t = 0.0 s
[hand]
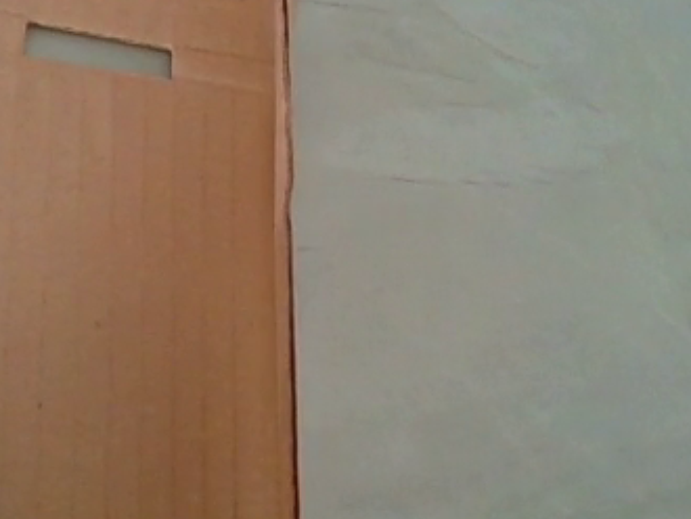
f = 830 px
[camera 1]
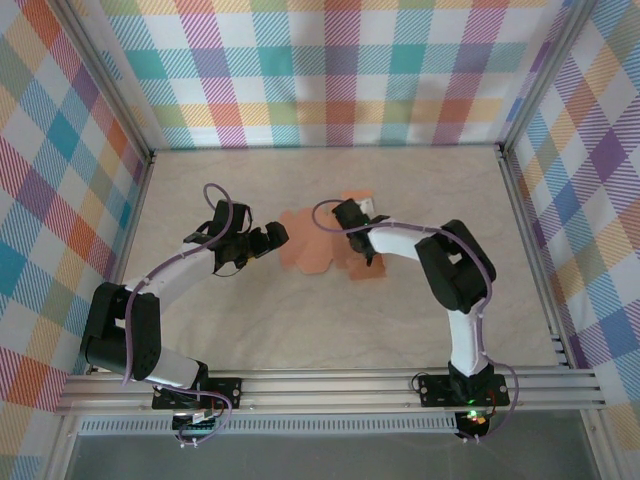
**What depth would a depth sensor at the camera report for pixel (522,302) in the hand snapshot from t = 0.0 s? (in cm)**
Approx. 13.9 cm.

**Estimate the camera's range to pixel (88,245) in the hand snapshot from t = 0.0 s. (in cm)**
Approx. 10.6 cm.

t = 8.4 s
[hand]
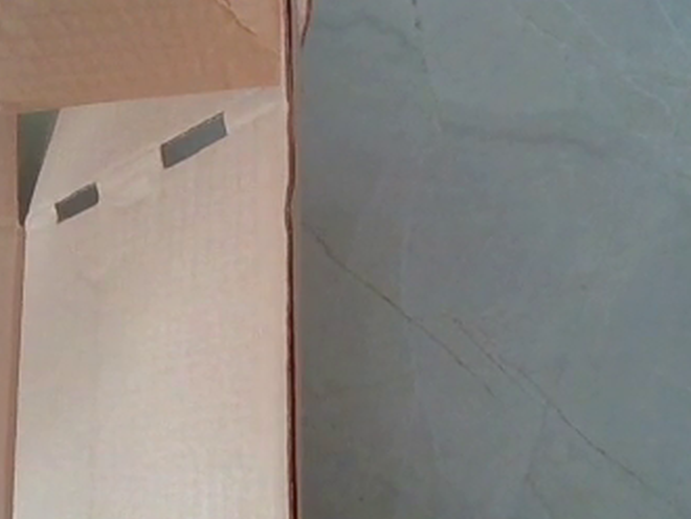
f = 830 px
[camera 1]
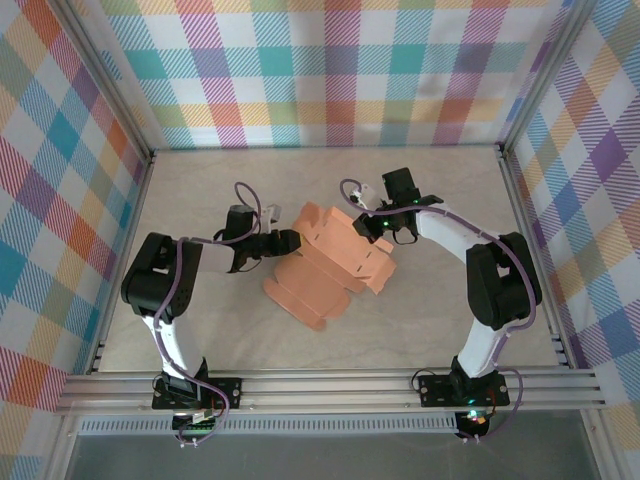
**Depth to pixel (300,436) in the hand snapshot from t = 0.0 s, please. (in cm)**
Approx. 11.4 cm.

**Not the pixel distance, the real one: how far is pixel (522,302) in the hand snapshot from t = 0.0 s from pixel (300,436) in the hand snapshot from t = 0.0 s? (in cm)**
Approx. 4.7 cm.

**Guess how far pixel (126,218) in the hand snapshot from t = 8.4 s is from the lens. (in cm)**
Approx. 16.5 cm.

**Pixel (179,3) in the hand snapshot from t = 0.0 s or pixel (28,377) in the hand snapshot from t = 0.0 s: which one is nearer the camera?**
Pixel (28,377) in the hand snapshot from t = 0.0 s.

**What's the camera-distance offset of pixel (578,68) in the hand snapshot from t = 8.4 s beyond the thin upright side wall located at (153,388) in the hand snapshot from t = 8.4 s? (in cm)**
Approx. 7.0 cm.

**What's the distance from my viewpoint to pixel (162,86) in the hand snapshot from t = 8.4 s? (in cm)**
Approx. 15.3 cm.

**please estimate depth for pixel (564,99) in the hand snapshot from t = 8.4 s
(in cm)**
Approx. 21.5 cm.

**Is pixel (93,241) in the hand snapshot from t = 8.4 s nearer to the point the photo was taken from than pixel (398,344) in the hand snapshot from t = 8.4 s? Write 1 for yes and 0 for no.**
1

